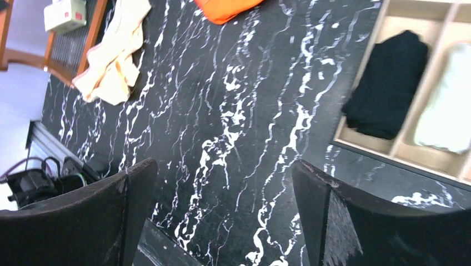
Input: How wide does the cloth at column 375, row 109 measure? Tell me briefly.
Output: 5 centimeters or so.
Input: Measure longest side of the cloth at column 375, row 109. Tell me briefly.
Output: It's about 11 centimeters long.
